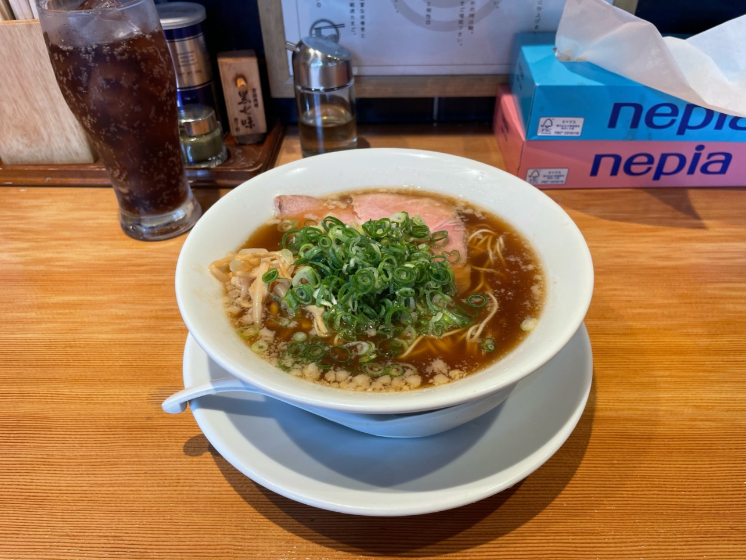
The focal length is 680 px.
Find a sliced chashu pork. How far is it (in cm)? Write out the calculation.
Location: (386, 209)
Opposite edges: (276, 197), (464, 236)
Size in pixels = sqrt((464 - 276)**2 + (236 - 197)**2) = 192 px
Actual size ~ 12.3 cm
Depth = focal length * actual size / size in pixels = 680 * 12.3 / 192 = 43.6 cm
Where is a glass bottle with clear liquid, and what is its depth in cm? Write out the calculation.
Location: (324, 96)
Opposite edges: (317, 37), (330, 151)
Size in pixels = sqrt((330 - 317)**2 + (151 - 37)**2) = 115 px
Actual size ~ 9.4 cm
Depth = focal length * actual size / size in pixels = 680 * 9.4 / 115 = 55.6 cm
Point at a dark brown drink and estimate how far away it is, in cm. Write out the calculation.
Location: (129, 117)
Opposite edges: (99, 45), (166, 212)
Size in pixels = sqrt((166 - 99)**2 + (212 - 45)**2) = 180 px
Actual size ~ 12.1 cm
Depth = focal length * actual size / size in pixels = 680 * 12.1 / 180 = 45.7 cm
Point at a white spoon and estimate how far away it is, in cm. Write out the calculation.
Location: (352, 419)
Opposite edges: (164, 401), (498, 404)
Size in pixels = sqrt((498 - 164)**2 + (404 - 401)**2) = 334 px
Actual size ~ 15.6 cm
Depth = focal length * actual size / size in pixels = 680 * 15.6 / 334 = 31.8 cm
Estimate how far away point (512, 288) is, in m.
0.385
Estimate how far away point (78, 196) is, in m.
0.557
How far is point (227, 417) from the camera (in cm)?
34.1
